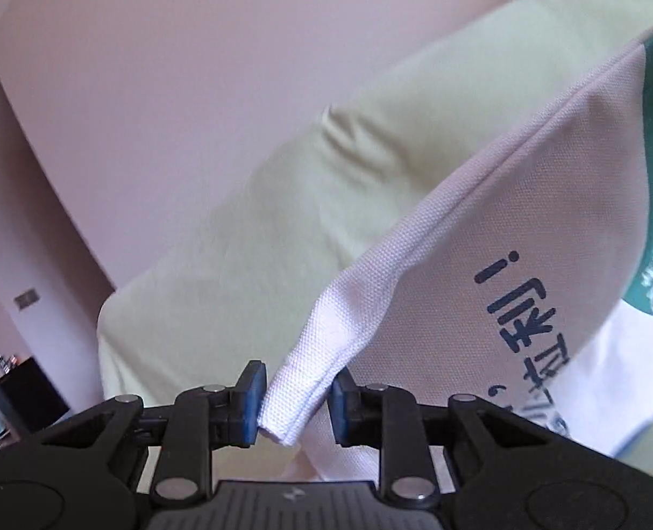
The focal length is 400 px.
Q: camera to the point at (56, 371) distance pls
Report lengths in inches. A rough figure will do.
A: 79 in.
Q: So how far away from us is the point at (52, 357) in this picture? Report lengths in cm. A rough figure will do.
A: 201 cm.
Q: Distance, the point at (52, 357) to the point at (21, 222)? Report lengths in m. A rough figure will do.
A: 0.84 m.
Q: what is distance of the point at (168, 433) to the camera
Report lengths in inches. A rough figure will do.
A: 3 in.
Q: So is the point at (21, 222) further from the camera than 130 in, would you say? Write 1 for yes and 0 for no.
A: 0
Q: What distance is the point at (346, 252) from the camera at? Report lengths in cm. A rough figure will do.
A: 71 cm.
